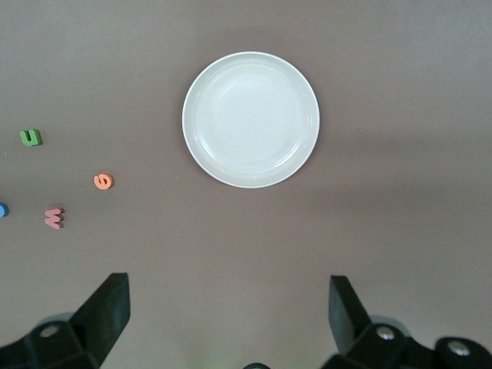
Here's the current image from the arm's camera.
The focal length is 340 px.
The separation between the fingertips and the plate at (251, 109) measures 0.369 metres.
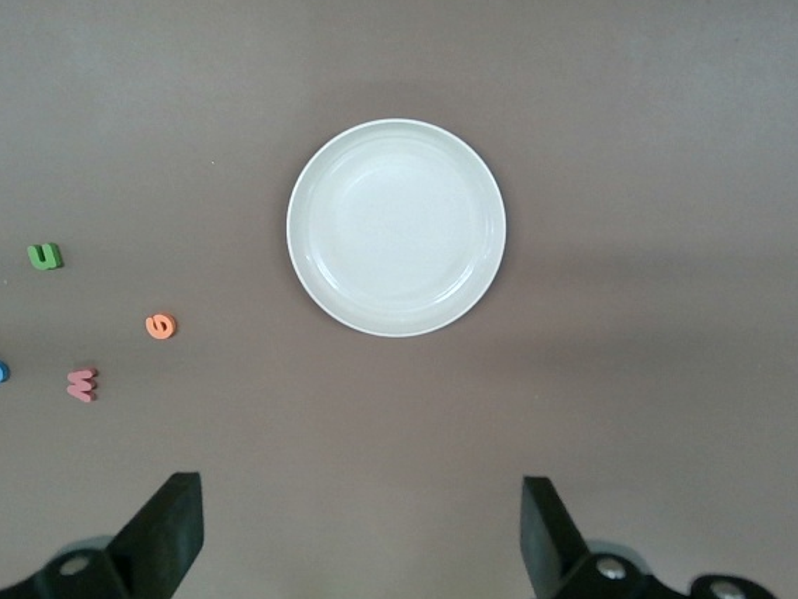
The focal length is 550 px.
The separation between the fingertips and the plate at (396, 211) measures 0.369 metres.
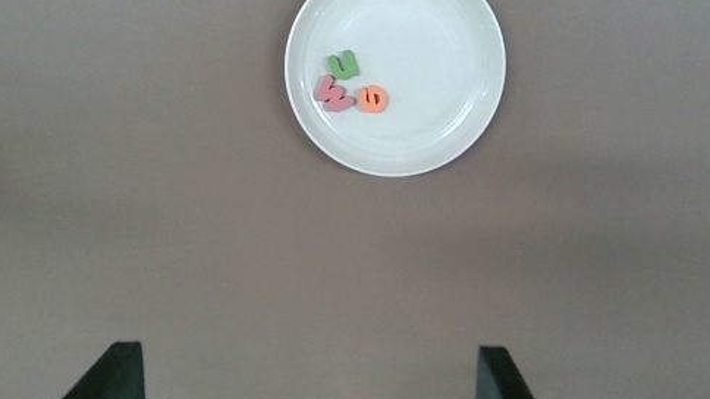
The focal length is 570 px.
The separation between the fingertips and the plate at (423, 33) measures 0.402 metres.
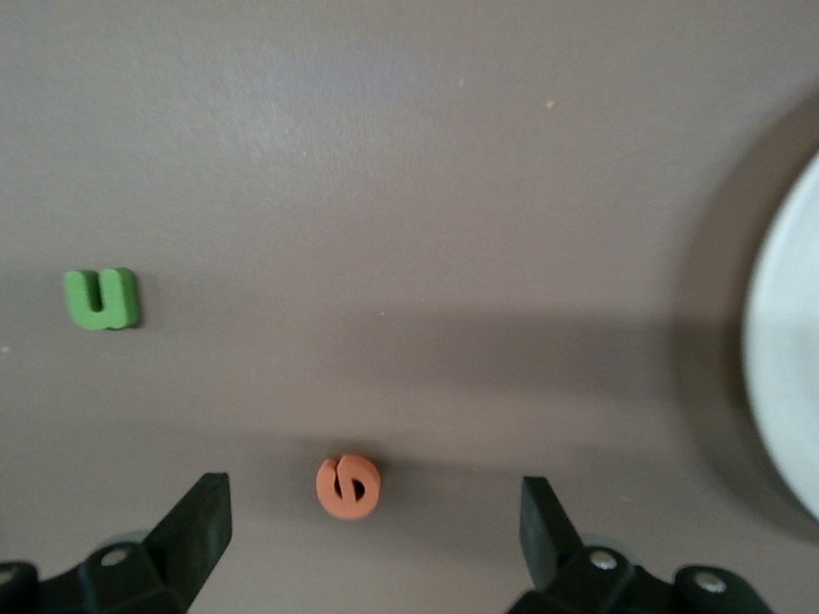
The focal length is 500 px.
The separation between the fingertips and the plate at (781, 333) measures 0.158 metres.
